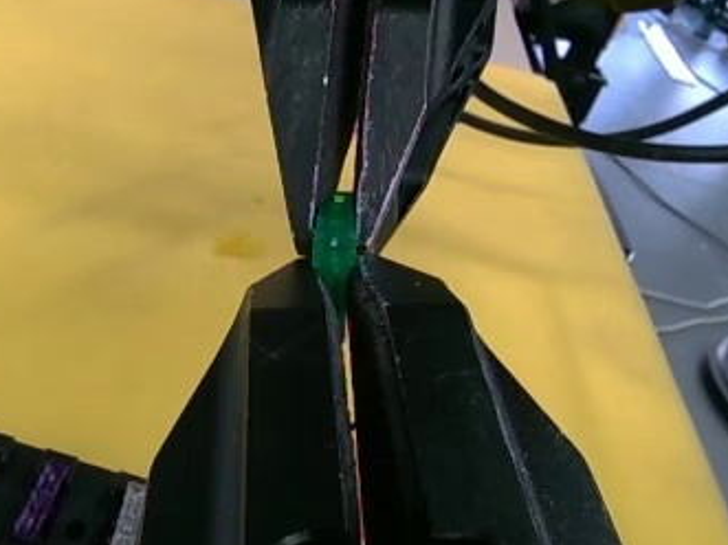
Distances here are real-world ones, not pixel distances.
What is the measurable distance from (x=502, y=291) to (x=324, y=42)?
247 millimetres

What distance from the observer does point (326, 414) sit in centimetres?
6.9

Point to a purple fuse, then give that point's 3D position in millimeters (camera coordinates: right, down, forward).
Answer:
(45, 499), at (-65, 47, 176)

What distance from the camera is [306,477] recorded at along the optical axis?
6.4 cm

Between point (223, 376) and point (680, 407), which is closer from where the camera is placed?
point (223, 376)

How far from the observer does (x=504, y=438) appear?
69mm

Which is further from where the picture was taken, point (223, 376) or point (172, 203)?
point (172, 203)

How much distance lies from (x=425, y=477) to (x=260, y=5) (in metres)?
0.069

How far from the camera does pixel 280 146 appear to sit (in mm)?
100

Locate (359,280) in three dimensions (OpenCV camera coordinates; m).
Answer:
(-0.001, 0.001, 0.090)

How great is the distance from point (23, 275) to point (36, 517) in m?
0.115

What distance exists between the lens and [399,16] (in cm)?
10.4

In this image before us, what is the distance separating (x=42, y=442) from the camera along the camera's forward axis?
0.741ft

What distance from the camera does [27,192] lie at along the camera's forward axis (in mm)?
300

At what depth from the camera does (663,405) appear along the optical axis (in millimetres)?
321

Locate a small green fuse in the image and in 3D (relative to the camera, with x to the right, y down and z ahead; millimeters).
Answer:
(331,284), at (-4, 1, 92)

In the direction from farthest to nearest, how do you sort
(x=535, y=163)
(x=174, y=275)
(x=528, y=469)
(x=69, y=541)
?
(x=535, y=163), (x=174, y=275), (x=69, y=541), (x=528, y=469)

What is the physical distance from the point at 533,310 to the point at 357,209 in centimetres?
25.1

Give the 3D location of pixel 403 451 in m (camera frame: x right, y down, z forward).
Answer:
(0.003, 0.013, 0.067)
